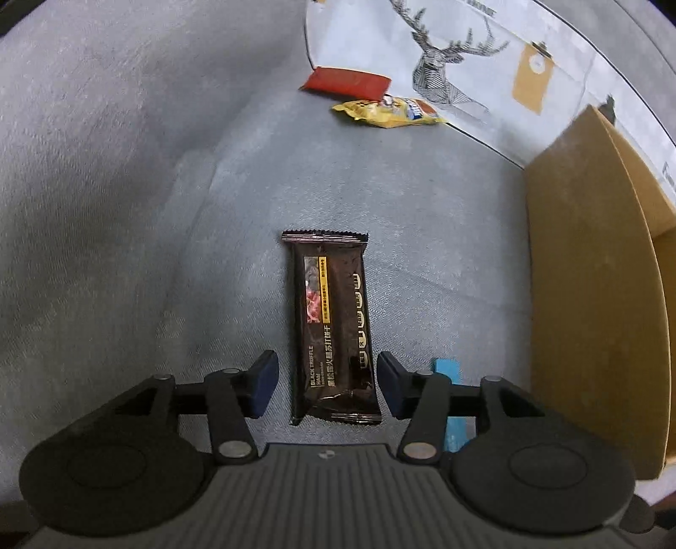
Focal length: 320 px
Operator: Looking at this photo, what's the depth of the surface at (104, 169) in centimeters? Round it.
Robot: 10 centimeters.
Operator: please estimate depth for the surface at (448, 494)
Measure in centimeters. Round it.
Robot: 4 centimeters.
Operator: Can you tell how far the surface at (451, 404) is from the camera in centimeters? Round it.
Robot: 9 centimeters.
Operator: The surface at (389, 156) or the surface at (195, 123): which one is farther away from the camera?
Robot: The surface at (389, 156).
